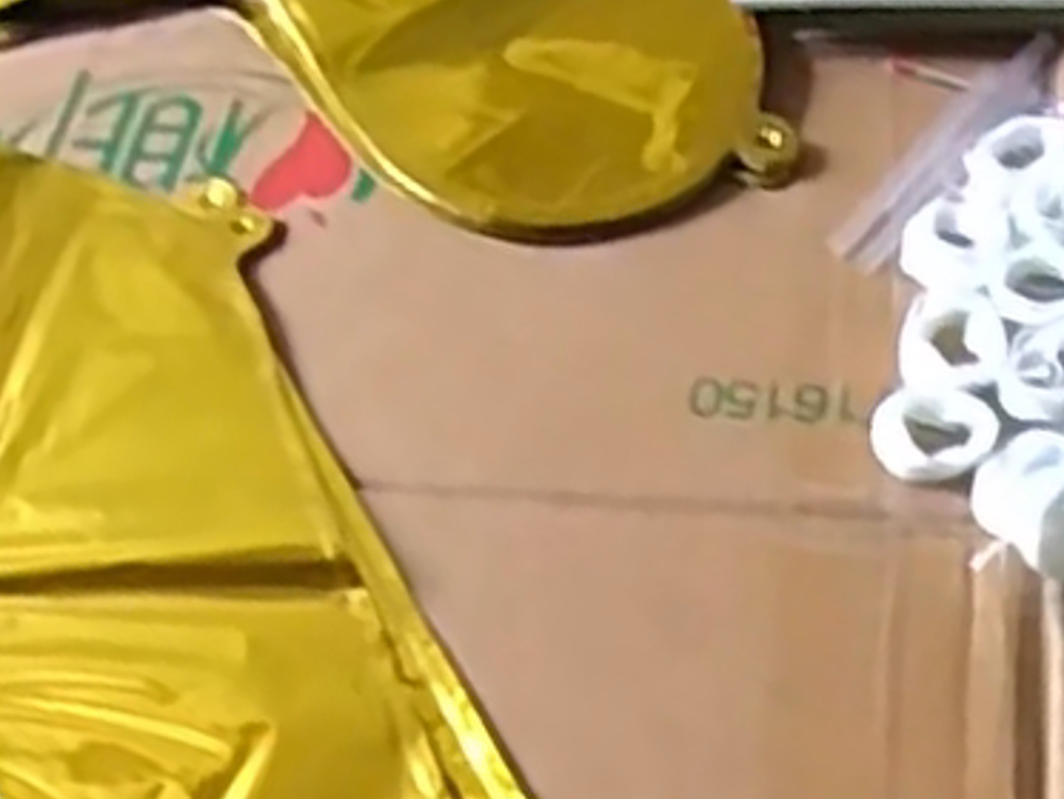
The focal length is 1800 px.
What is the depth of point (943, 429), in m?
0.42
